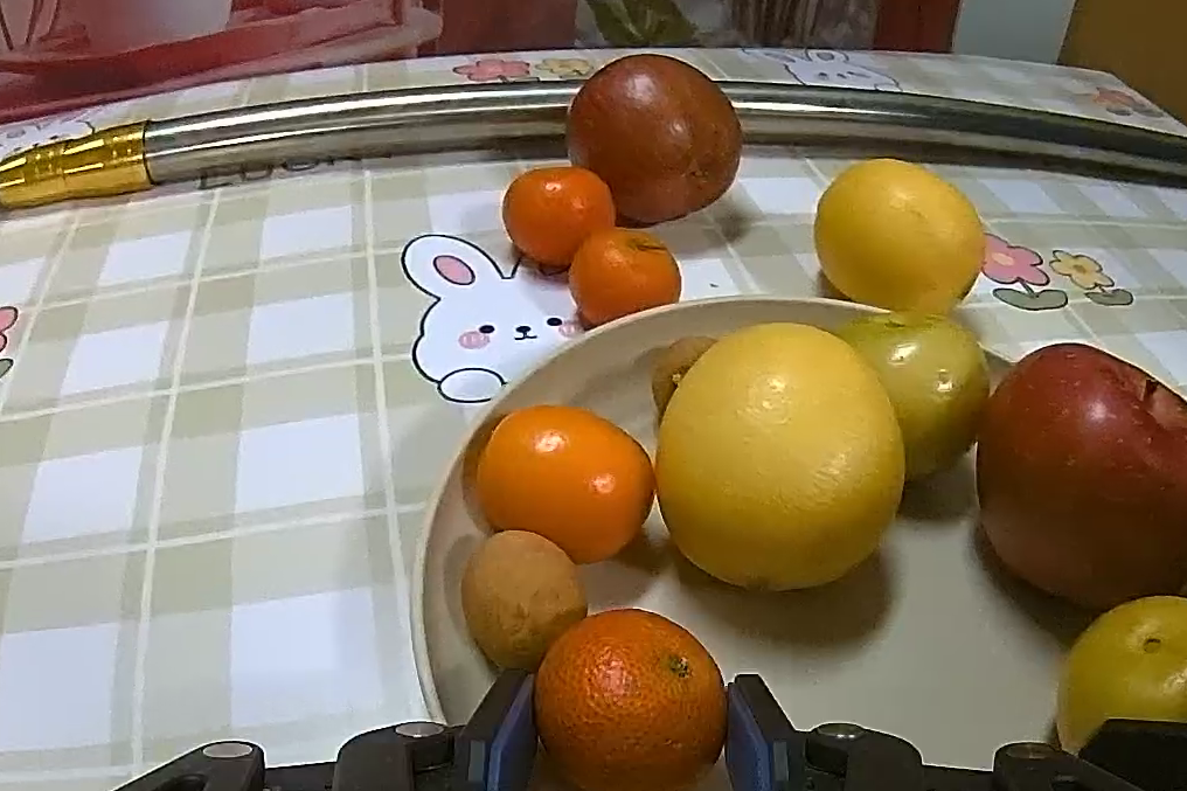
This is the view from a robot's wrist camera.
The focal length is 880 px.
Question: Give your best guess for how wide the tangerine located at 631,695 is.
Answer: 3.4 cm.

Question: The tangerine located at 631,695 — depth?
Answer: 13.7 cm.

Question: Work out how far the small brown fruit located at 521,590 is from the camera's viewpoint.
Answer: 16.8 cm.

